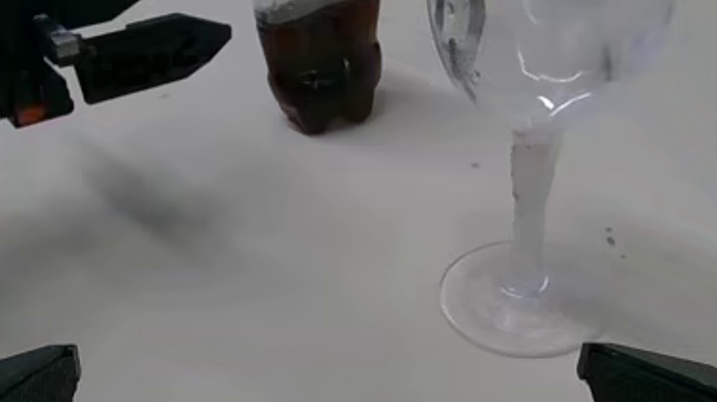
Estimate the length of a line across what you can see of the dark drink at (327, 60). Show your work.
Actual size ≈ 6.1 cm
Edges: (269, 73), (379, 49)
Size in the image = √((379 - 269)² + (73 - 49)²) = 113 px
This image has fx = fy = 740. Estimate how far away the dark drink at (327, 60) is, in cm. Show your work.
Distance from the camera = focal length · actual size / size in the image = 740 · 6.1 / 113 = 39.9 cm
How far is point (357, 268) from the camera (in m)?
0.329
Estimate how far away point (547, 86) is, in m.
0.212
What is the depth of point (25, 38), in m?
0.299
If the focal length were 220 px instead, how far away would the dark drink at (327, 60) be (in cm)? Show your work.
Distance from the camera = focal length · actual size / size in the image = 220 · 6.1 / 113 = 11.9 cm
